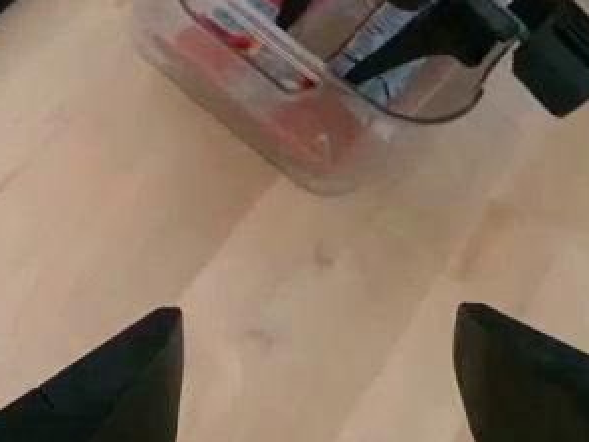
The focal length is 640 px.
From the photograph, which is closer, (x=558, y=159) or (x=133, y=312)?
(x=133, y=312)

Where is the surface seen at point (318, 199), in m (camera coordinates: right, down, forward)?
(0.011, -0.011, 0.319)

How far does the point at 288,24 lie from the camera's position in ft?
0.99

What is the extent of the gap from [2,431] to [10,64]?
28.1 cm

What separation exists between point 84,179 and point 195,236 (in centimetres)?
5.8

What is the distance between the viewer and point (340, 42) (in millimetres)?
328

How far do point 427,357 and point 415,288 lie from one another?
0.110 feet

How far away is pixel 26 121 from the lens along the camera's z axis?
0.970ft

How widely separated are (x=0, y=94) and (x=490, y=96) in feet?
0.84

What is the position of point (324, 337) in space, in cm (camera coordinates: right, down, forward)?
(1.3, 5.4, 29.9)

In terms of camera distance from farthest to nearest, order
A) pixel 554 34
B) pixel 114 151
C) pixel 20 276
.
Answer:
pixel 114 151
pixel 20 276
pixel 554 34

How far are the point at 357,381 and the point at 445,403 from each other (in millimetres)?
43

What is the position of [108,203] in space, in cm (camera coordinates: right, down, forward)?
(-8.7, -0.8, 29.4)

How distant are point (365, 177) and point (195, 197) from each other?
0.287 feet

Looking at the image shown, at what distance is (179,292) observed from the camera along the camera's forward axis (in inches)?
11.39

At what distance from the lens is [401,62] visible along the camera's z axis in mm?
274

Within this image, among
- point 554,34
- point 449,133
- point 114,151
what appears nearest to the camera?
point 554,34

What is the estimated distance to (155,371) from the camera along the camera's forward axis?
0.08 meters

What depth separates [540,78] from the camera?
23.6 centimetres

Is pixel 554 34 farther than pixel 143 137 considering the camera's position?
No

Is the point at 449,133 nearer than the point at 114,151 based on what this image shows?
No

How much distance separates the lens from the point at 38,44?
30.8cm

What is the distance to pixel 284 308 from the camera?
0.30 m
